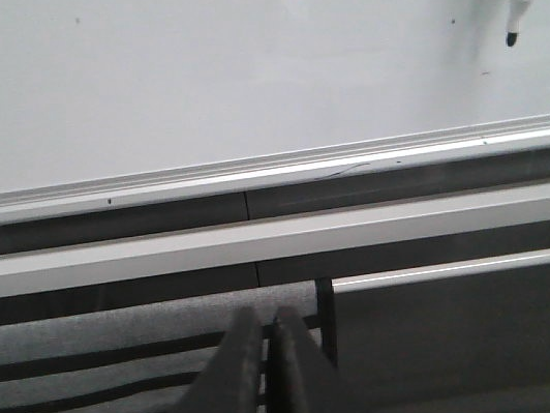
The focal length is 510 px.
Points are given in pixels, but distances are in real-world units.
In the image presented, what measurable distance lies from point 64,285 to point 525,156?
0.293 m

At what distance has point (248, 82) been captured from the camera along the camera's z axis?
0.260 metres

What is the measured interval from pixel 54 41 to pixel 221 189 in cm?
11.4

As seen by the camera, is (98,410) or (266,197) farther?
(98,410)

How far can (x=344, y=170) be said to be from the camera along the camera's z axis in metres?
0.293

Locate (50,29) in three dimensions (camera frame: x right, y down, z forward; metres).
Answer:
(-0.103, -0.081, 0.233)

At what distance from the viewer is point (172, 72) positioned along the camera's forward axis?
25.2 cm

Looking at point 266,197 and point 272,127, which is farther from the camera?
point 266,197

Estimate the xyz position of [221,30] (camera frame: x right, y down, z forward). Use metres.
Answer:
(-0.025, -0.084, 0.242)

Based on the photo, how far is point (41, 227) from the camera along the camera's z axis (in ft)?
1.000

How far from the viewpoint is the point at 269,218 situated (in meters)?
0.324

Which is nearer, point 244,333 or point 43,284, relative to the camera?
point 244,333

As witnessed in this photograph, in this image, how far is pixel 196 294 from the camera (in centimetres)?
35.2

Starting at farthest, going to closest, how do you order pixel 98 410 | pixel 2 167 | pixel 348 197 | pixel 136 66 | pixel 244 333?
1. pixel 98 410
2. pixel 348 197
3. pixel 2 167
4. pixel 136 66
5. pixel 244 333

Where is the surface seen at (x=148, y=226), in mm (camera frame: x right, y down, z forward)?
(-79, 12, 315)

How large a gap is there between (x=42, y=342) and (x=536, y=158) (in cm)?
34.1

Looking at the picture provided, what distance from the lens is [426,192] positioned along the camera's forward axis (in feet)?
1.066

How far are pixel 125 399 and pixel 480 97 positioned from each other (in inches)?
12.69

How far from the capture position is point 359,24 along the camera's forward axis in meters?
0.248

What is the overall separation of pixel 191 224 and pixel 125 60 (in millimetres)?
111

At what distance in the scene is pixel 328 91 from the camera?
0.268m

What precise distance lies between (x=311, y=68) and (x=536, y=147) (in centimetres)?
14.2

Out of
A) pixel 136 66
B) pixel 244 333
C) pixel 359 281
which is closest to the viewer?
pixel 244 333
